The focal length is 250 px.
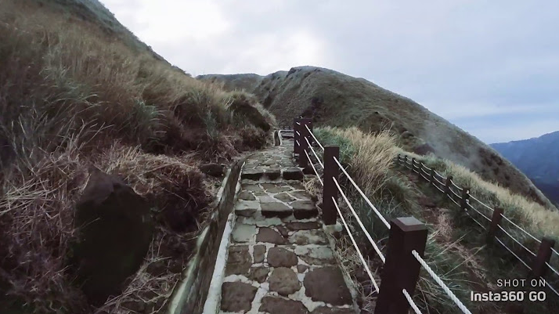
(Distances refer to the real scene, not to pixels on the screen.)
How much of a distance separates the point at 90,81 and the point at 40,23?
74.2 inches

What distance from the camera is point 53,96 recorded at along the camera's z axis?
7.47 feet

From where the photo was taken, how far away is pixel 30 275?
51.6 inches

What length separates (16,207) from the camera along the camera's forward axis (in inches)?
56.0

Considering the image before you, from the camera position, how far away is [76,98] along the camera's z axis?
7.95 ft

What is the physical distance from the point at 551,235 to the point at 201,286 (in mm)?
7161

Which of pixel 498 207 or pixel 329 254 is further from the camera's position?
pixel 498 207

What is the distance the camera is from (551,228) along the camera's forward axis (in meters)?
6.71

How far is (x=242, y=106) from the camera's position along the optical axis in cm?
907

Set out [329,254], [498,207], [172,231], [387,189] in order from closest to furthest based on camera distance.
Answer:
[172,231], [329,254], [387,189], [498,207]

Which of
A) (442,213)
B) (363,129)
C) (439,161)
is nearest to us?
(442,213)

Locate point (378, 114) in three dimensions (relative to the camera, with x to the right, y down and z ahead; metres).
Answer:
(12.41, -5.29, 31.38)

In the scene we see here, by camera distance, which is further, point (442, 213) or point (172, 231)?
point (442, 213)

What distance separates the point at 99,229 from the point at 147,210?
1.38 feet

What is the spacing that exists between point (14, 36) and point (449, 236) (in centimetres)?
797

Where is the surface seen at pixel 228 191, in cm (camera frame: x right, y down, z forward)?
(-77, 52, 380)

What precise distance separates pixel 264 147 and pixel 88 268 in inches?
266

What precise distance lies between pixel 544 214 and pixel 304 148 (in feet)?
33.2

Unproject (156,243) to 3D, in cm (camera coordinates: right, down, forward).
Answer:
(-102, 72, 209)

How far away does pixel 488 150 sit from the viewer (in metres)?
30.8

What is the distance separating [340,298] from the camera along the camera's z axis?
2.35 m

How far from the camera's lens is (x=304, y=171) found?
5.15 metres

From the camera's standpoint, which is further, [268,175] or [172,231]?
[268,175]
